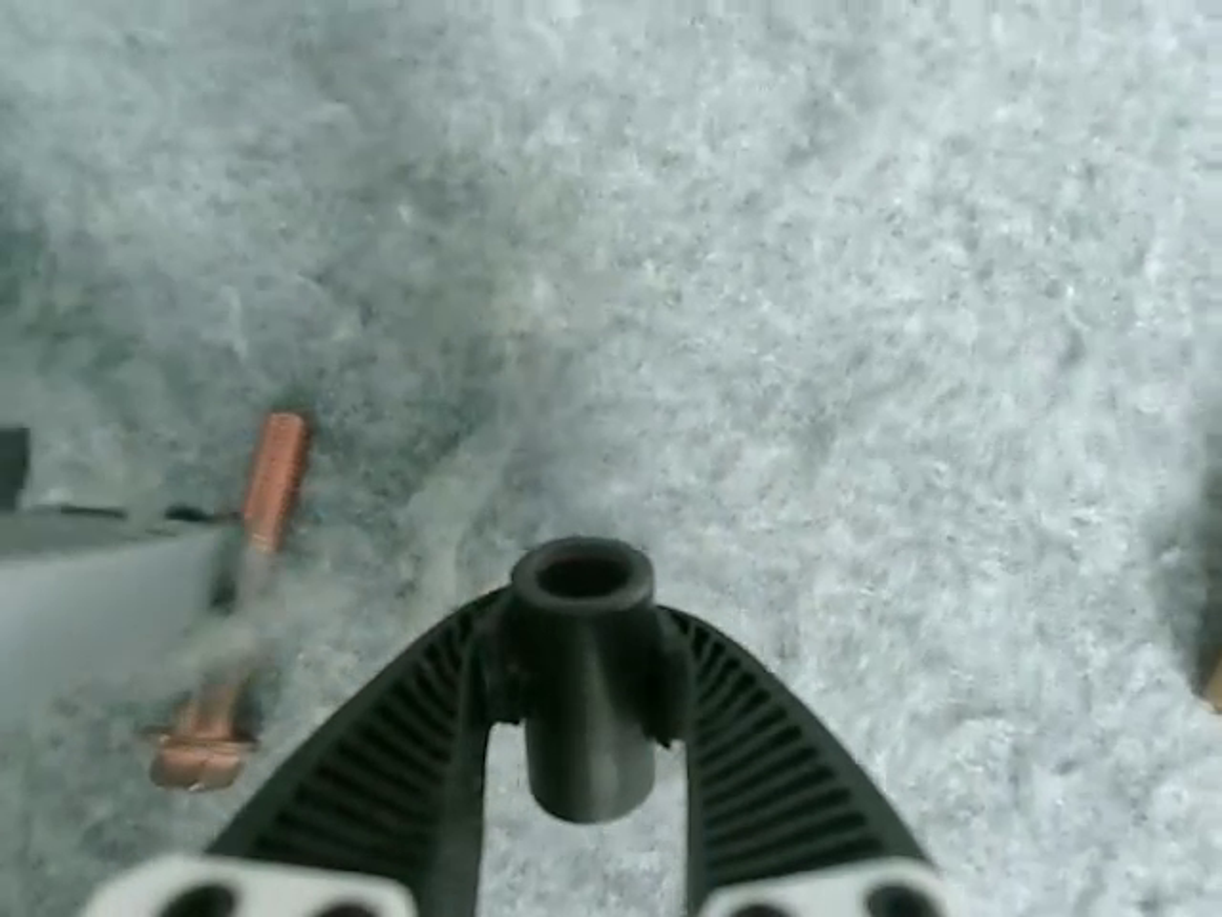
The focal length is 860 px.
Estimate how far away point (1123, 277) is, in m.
0.208
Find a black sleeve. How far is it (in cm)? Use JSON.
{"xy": [583, 719], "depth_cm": 11.4}
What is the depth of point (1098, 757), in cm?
18.5
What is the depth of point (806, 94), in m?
0.209
